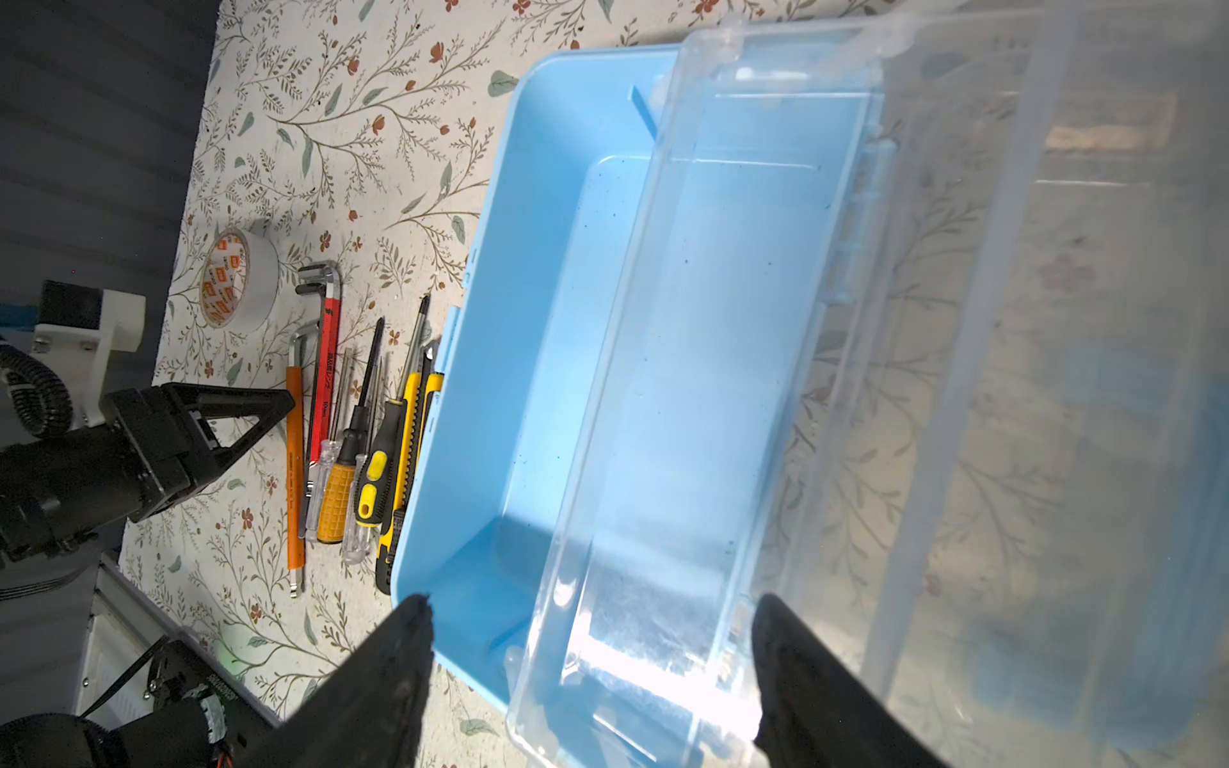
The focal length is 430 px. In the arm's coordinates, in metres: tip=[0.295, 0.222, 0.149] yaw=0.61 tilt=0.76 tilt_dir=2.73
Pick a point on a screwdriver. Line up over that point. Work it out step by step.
Screwdriver: pixel (330, 532)
Going straight down, the gripper lands at: (710, 521)
Offset right in the picture: about -0.275 m
Offset up in the picture: about -0.021 m
Picture right, in the arm's axes = (cos(yaw), sin(yaw)) = (cos(0.61), sin(0.61)) = (0.820, 0.573)
Picture up, in the arm's axes = (-sin(yaw), cos(yaw)) = (-0.573, 0.820)
Move = offset right * picture right + offset up * picture up = -0.275 * (0.820, 0.573) + (-0.021) * (-0.573, 0.820) = (-0.213, -0.175) m
Target = tip + move = (0.295, 0.222) + (-0.213, -0.175) = (0.082, 0.047) m
Distance to move = sqrt((-0.213)^2 + (-0.175)^2) = 0.276 m
Lined up already (within 0.02 m)? 0.276 >= 0.02, so no
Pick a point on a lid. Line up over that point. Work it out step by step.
Lid: pixel (906, 422)
Going straight down, the gripper lands at: (710, 521)
Offset right in the picture: about 0.086 m
Offset up in the picture: about 0.044 m
Picture right, in the arm's axes = (cos(yaw), sin(yaw)) = (cos(0.61), sin(0.61)) = (0.820, 0.573)
Picture up, in the arm's axes = (-sin(yaw), cos(yaw)) = (-0.573, 0.820)
Move = offset right * picture right + offset up * picture up = 0.086 * (0.820, 0.573) + 0.044 * (-0.573, 0.820) = (0.045, 0.085) m
Target = tip + move = (0.295, 0.222) + (0.045, 0.085) = (0.340, 0.307) m
Distance to move = sqrt(0.045^2 + 0.085^2) = 0.096 m
Lined up already (within 0.02 m)? 0.096 >= 0.02, so no
